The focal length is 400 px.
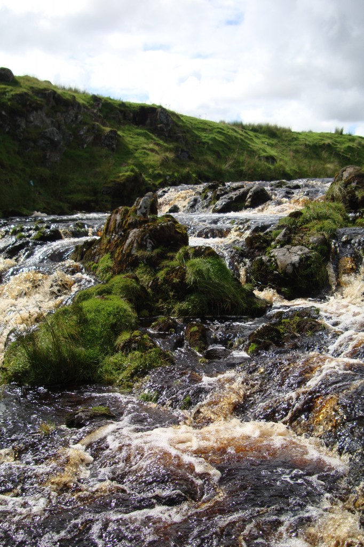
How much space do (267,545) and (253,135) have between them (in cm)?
5787

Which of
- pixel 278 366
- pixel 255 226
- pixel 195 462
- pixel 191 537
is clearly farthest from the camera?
pixel 255 226

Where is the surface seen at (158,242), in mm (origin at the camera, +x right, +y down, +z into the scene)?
(-749, -1007, 12836)

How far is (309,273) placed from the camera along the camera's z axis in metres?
11.6

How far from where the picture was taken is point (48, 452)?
518 centimetres

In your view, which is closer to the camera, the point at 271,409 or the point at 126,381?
the point at 271,409

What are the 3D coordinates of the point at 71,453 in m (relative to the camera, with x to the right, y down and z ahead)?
(-1.43, 2.33, 5.15)

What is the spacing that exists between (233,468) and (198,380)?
2390 mm

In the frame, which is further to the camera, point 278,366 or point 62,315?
point 62,315

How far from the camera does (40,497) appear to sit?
437 centimetres

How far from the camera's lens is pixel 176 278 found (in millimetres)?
10977

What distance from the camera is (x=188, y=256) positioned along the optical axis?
38.9 feet

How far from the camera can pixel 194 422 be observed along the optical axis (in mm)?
5988

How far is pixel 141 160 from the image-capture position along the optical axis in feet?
130

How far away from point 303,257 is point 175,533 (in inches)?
370

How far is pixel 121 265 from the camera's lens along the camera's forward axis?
41.3ft

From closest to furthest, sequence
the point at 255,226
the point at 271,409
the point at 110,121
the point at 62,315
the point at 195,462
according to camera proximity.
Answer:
the point at 195,462
the point at 271,409
the point at 62,315
the point at 255,226
the point at 110,121

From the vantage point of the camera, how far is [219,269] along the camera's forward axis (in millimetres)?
11133

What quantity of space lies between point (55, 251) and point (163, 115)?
36.3m

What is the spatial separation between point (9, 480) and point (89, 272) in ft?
32.0

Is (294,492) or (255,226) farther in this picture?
(255,226)

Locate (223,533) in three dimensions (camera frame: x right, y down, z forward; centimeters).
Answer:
(40, 248, 380)

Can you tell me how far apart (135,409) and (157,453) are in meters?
1.34
